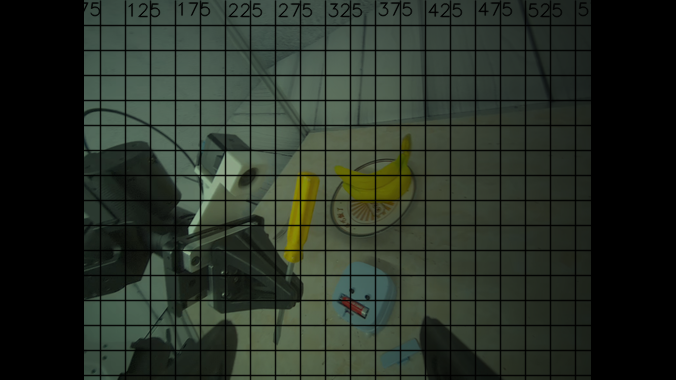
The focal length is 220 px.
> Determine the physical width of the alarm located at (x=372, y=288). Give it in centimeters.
9.4 centimeters.
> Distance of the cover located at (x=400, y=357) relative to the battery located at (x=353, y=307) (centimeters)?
8.6 centimeters.
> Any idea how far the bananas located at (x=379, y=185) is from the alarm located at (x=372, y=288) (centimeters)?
18.4 centimeters.
